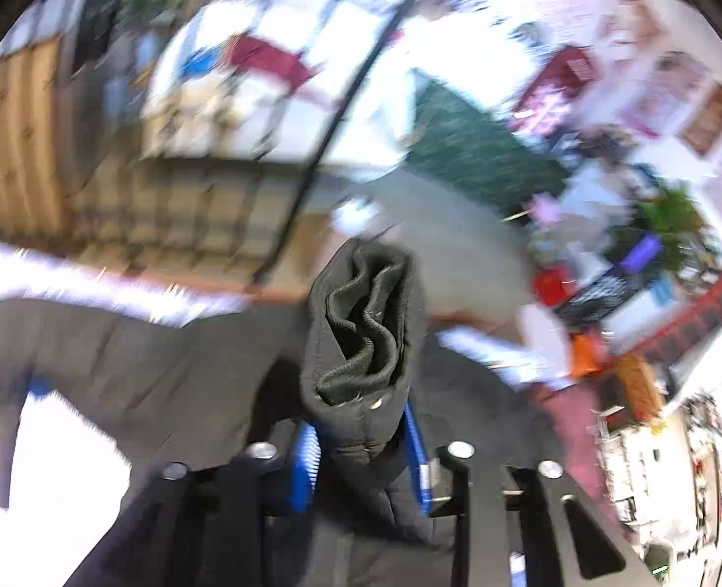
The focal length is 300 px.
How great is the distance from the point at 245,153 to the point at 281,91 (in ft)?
1.228

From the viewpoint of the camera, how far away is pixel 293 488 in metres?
0.059

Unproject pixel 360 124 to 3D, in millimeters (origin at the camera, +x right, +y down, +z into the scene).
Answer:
(-2, -847, 1348)

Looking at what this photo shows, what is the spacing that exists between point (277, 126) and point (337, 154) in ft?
0.911

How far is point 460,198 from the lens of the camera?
2.400 m

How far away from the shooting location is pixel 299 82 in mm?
1163

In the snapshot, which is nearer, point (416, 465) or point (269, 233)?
point (416, 465)

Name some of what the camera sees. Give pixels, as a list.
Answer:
- jacket [141,358]

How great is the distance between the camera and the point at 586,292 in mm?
1580

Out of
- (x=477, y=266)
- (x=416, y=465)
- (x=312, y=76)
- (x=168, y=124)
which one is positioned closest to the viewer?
(x=416, y=465)

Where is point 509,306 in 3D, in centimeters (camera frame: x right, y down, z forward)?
(89.5, 6.8, 167.3)

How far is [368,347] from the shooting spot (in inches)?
3.77

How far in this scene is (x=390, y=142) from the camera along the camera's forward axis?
134.0cm

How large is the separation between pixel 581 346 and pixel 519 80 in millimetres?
2292

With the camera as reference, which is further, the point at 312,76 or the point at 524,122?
the point at 524,122

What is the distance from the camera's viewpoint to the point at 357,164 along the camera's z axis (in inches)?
48.14

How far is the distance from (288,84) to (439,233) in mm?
1221

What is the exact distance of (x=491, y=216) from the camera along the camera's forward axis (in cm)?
248.8
